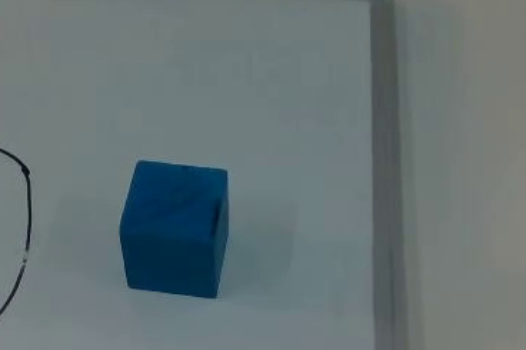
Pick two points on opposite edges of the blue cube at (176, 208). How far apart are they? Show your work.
Actual size ~ 6.9 cm
Edge pixels: (166, 291), (182, 164)
Size in pixels = sqrt((182 - 166)**2 + (291 - 164)**2) = 128 px
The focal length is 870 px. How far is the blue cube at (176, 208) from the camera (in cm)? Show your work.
Distance from the camera = focal length * actual size / size in pixels = 870 * 6.9 / 128 = 46.9 cm
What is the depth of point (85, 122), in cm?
56.0
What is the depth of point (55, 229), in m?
0.504
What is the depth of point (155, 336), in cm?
45.3
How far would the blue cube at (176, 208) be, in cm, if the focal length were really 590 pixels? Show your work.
Distance from the camera = focal length * actual size / size in pixels = 590 * 6.9 / 128 = 31.8 cm
